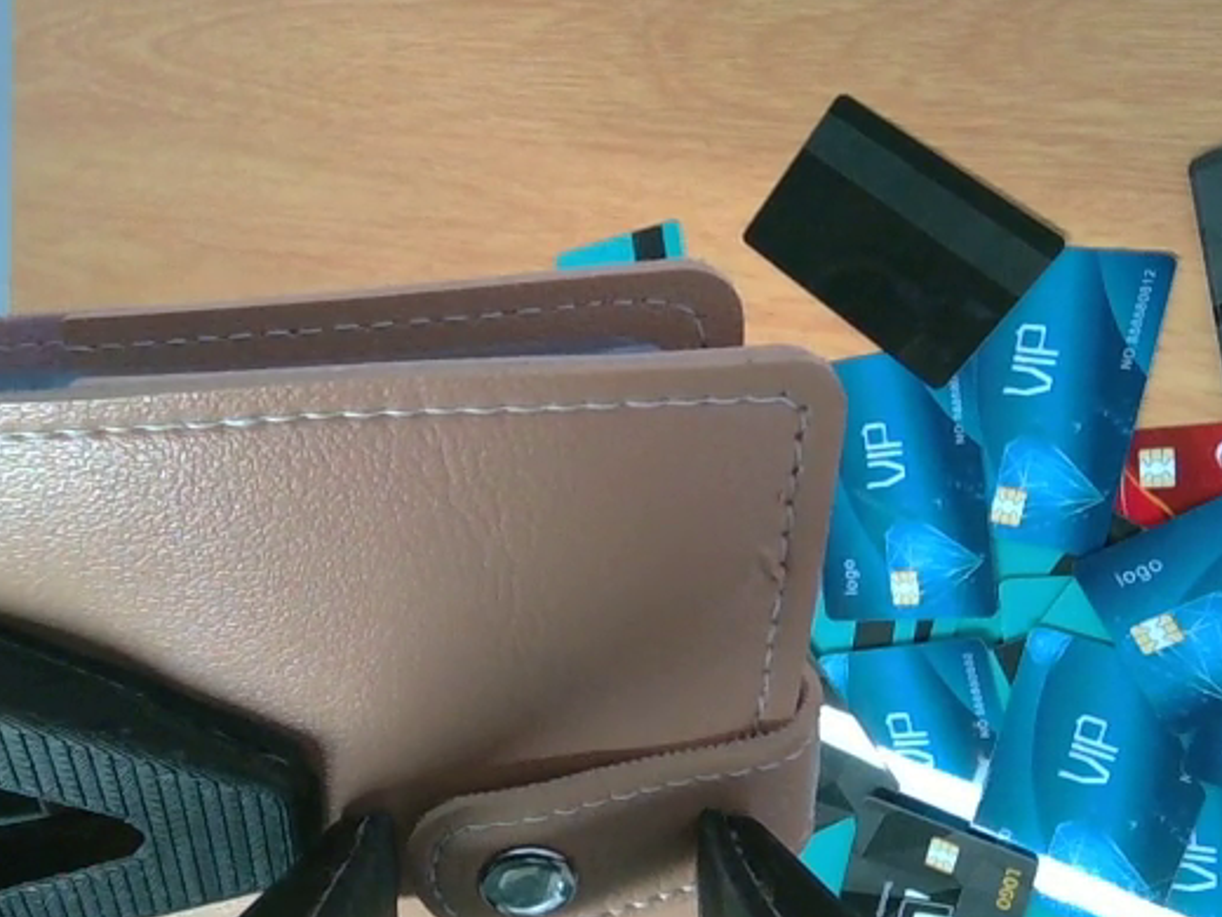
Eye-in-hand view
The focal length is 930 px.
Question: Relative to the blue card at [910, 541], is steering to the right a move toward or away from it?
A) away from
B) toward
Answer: B

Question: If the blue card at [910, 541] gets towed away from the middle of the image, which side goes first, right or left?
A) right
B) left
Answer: A

